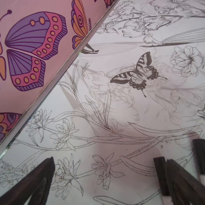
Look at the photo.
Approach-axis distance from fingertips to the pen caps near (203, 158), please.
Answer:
2.2 centimeters
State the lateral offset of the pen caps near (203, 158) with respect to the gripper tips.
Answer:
10.3 centimeters right
